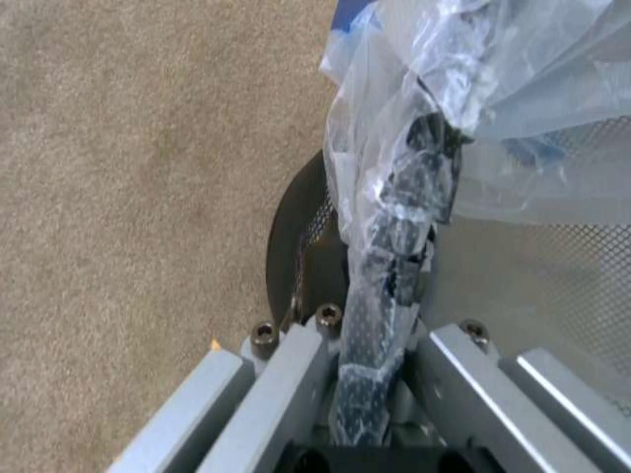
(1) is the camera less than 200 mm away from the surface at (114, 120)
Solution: No
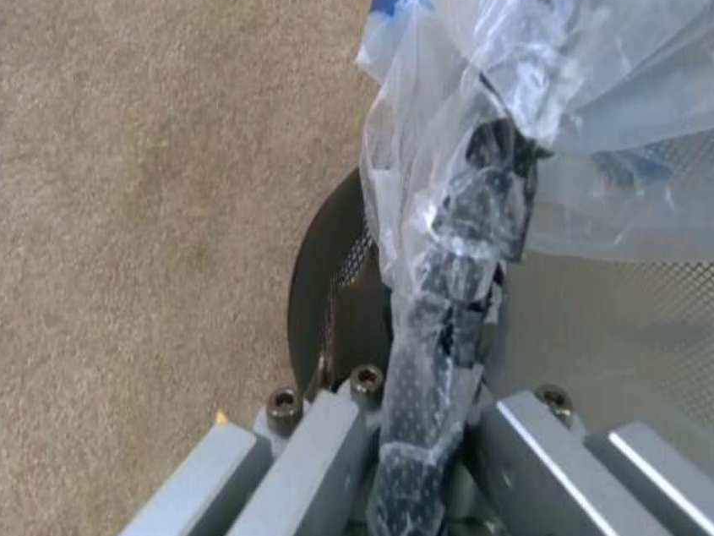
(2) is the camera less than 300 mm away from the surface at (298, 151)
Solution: No
